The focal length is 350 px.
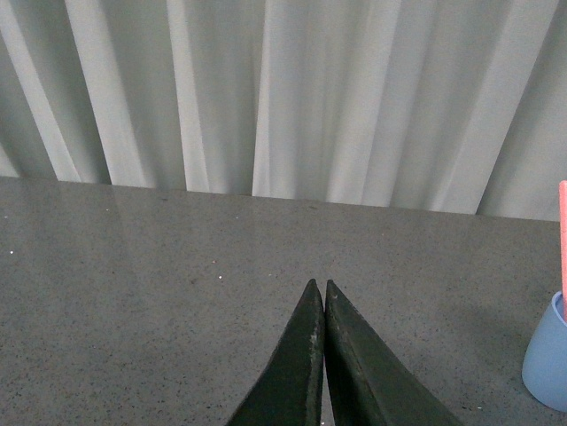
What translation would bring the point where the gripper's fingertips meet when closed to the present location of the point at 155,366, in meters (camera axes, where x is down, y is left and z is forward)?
(0.133, 0.142, 0.264)

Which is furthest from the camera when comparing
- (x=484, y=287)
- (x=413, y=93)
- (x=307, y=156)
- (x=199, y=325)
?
(x=307, y=156)

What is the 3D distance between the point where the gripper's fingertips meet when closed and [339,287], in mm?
388

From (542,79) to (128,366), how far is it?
2.240 feet

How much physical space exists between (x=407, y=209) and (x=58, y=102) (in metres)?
0.656

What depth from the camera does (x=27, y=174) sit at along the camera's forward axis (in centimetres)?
74.5

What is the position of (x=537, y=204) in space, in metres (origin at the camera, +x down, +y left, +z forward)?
(-0.025, -0.459, 0.633)

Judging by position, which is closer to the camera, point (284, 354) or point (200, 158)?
point (284, 354)

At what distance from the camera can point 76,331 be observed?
0.403 meters

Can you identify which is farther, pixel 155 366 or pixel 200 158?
pixel 200 158

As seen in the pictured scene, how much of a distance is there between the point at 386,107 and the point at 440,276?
10.73 inches

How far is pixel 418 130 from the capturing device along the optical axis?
59.5 cm

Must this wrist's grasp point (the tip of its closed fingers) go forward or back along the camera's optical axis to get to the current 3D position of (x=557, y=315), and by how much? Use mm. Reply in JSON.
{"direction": "forward", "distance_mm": 213}

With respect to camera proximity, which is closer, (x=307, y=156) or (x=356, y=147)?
(x=356, y=147)

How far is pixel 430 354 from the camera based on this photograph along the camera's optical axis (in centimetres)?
38.9

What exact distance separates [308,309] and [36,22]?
0.684 metres

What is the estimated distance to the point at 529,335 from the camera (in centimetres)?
41.5

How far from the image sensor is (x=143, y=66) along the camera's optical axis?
22.67 inches

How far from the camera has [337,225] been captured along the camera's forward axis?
0.612m

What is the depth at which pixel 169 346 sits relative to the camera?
38.9 centimetres

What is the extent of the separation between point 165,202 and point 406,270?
0.446m

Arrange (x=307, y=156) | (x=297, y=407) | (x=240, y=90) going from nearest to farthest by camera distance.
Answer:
(x=297, y=407)
(x=240, y=90)
(x=307, y=156)

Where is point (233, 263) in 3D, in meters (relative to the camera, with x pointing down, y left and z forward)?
(0.065, 0.073, 0.517)

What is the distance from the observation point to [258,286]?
47.4 centimetres

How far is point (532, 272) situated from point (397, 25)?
16.04 inches

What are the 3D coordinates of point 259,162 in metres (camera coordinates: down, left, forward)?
(-0.099, 0.043, 0.633)

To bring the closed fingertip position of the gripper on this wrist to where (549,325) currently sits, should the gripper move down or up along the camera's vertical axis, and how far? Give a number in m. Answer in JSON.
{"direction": "down", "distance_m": 0.077}
